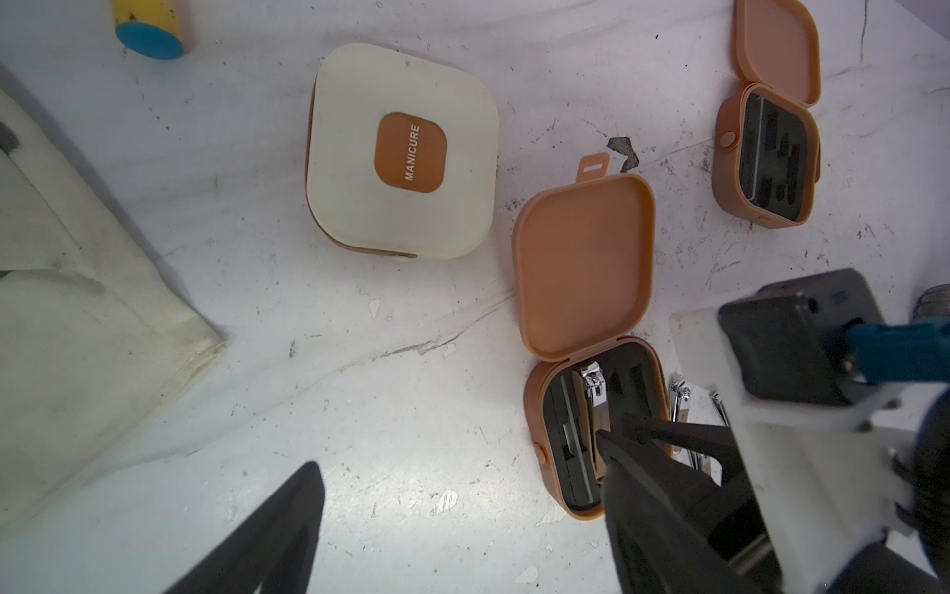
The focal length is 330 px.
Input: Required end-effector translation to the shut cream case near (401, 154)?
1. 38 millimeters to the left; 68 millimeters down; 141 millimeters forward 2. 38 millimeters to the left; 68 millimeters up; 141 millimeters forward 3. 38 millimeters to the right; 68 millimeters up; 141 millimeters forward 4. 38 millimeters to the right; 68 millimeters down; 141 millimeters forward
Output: 2.
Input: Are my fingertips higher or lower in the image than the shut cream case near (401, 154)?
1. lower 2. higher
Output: 1.
